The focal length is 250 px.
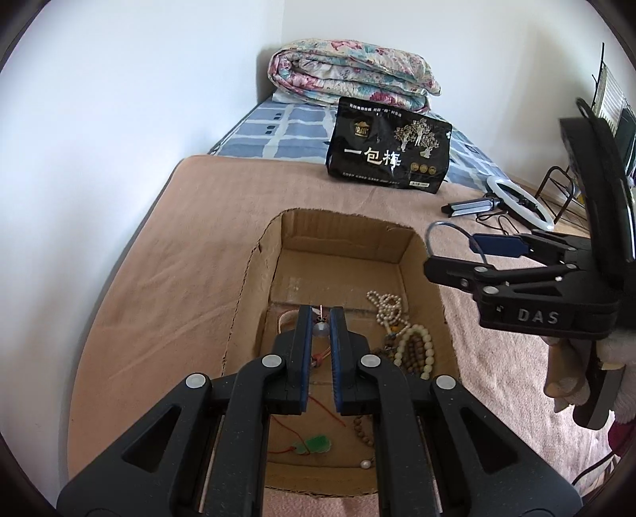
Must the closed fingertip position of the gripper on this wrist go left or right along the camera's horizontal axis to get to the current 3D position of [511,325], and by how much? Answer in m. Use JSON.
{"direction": "right", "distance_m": 0.090}

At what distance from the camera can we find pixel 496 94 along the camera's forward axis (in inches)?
43.50

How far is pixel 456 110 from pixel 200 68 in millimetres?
1572

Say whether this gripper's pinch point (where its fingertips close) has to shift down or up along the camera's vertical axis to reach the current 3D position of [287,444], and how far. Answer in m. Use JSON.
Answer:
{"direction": "down", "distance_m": 0.124}

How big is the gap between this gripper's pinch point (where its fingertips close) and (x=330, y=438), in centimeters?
12.6

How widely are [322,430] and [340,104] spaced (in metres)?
0.447

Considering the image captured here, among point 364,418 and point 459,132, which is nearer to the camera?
point 364,418

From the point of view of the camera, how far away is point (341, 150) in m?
0.396

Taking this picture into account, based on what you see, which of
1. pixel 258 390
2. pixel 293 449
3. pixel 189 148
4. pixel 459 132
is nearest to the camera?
pixel 258 390

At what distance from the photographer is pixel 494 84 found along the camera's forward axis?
3.461ft

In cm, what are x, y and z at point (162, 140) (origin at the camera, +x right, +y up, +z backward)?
(-27.5, 19.4, -33.6)

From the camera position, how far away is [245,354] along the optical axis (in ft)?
0.596

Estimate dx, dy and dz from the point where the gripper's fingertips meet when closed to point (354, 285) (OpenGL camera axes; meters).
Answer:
(0.042, -0.005, -0.147)

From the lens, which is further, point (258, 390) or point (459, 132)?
point (459, 132)

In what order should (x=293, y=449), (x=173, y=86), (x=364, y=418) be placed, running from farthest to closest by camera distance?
(x=173, y=86) > (x=364, y=418) > (x=293, y=449)

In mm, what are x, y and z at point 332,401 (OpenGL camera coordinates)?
(12, -132, -185)

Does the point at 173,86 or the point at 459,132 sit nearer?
the point at 173,86

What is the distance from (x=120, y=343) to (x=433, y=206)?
1.743ft

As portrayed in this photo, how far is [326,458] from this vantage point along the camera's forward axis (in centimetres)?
14.8

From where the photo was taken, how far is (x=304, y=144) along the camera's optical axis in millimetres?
577

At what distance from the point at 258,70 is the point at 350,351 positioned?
1074 mm

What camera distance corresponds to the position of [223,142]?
57.4 cm

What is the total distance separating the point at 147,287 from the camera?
240 millimetres

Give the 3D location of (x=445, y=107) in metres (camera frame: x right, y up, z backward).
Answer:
(0.836, 0.946, -1.260)

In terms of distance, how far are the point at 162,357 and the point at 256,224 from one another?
8.45 inches

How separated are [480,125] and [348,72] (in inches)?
46.10

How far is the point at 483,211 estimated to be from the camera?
1.427 ft
